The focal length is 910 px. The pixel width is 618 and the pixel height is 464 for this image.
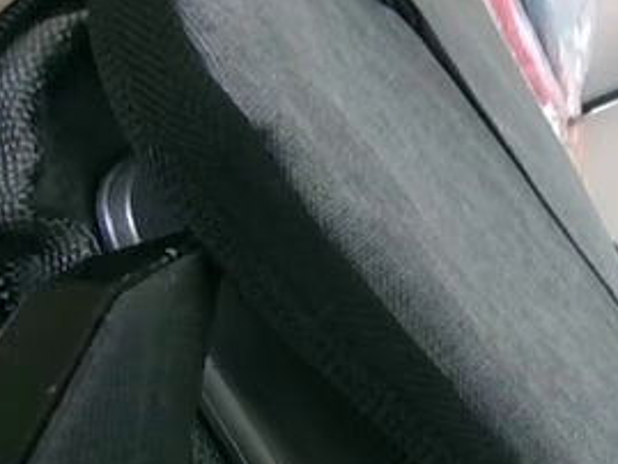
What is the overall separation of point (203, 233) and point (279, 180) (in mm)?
10

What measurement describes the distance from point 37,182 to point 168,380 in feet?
0.129

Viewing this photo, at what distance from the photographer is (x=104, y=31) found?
4.20 inches

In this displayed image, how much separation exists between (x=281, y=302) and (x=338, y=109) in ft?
0.113

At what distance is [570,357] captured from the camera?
139 millimetres

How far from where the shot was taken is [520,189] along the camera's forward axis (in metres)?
0.188

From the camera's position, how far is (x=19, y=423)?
0.066 metres

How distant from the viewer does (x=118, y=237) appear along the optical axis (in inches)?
4.61

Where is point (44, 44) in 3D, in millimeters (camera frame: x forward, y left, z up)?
(121, 34, 24)

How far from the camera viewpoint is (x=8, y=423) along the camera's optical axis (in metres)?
0.066

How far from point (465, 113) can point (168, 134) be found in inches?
3.97

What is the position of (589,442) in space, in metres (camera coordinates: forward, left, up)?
(0.121, -0.038, -0.029)

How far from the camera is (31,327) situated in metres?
0.075

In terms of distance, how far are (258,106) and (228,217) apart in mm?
14

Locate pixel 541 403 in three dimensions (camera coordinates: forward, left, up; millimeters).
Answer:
(115, -30, -22)

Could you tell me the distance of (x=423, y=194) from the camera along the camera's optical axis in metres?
0.131

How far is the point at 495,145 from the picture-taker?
193mm

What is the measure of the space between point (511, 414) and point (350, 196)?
0.109 ft
